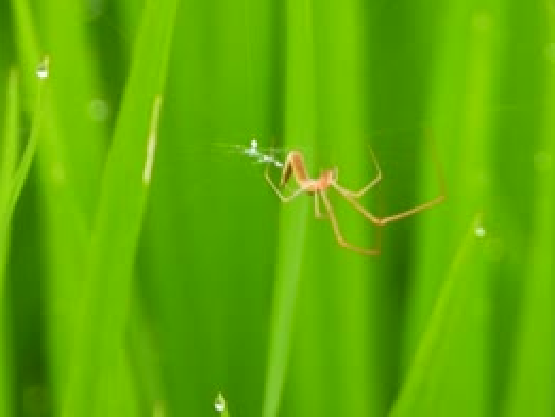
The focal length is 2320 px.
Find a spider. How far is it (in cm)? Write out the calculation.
Location: (347, 194)
Endpoints: (266, 177), (439, 203)
Size in pixels = sqrt((439 - 266)**2 + (203 - 177)**2) = 175 px
True size ~ 2.6 cm
Distance = focal length * true size / size in pixels = 2320 * 2.6 / 175 = 34.5 cm
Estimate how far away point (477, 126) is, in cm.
34.1
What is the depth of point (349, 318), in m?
0.35
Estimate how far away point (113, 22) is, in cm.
38.5
